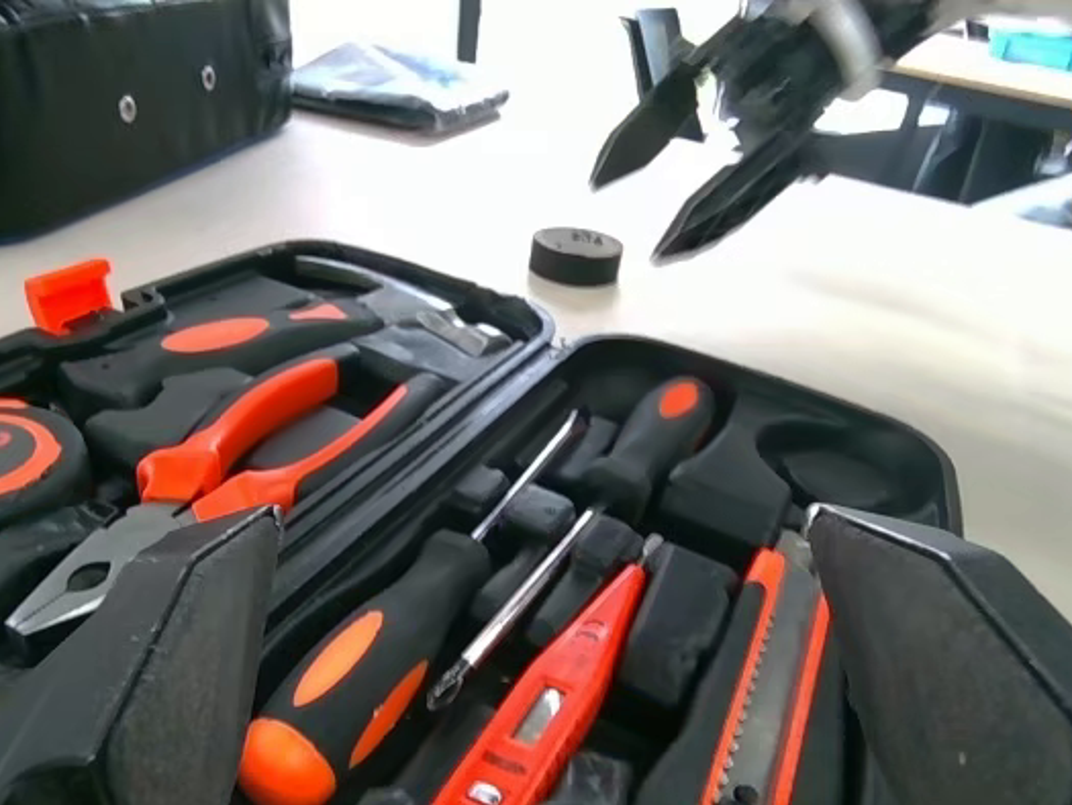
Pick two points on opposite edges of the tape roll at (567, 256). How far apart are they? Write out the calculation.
True size ≈ 4.3 cm
Edges: (532, 252), (619, 263)
Size in the image = √((619 − 532)² + (263 − 252)²) = 88 px
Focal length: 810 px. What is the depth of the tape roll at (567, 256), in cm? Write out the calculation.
Depth = focal length × true size ÷ size in the image = 810 × 4.3 ÷ 88 = 39.6 cm
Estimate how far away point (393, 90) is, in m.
0.632
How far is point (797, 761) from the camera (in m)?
0.167
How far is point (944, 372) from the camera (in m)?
0.355
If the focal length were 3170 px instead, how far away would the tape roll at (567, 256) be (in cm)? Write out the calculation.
Depth = focal length × true size ÷ size in the image = 3170 × 4.3 ÷ 88 = 154.9 cm
